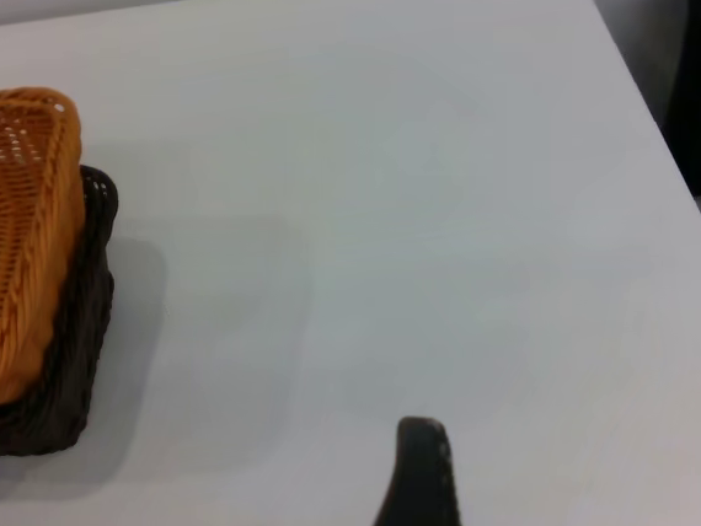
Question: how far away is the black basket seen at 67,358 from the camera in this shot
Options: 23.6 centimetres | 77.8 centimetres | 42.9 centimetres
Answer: 42.9 centimetres

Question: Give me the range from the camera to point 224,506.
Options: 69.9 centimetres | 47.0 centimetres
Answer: 47.0 centimetres

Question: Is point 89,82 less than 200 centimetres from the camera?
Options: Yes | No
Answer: Yes

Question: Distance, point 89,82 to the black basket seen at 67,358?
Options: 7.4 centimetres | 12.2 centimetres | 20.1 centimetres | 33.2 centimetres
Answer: 33.2 centimetres

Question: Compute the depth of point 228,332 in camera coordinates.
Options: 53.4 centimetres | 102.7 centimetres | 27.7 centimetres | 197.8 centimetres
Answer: 53.4 centimetres

